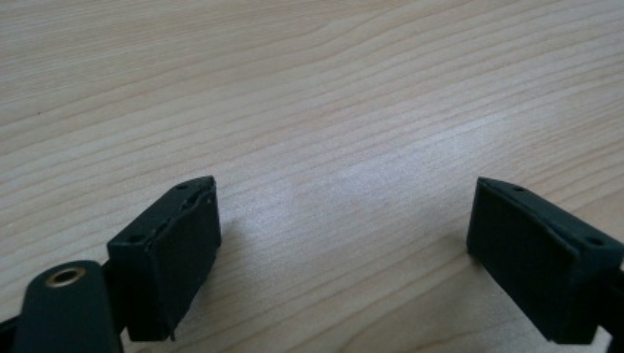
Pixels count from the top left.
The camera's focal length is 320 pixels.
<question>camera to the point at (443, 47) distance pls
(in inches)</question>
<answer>5.7 inches.</answer>
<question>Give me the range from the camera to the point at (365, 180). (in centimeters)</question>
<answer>11.3 centimeters.</answer>
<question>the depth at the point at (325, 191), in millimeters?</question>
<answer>111 millimeters.</answer>
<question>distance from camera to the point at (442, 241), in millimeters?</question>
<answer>103 millimeters.</answer>
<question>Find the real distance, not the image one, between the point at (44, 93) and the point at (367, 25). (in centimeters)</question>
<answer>14.5 centimeters.</answer>
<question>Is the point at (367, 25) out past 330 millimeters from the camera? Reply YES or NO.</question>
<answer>NO.</answer>
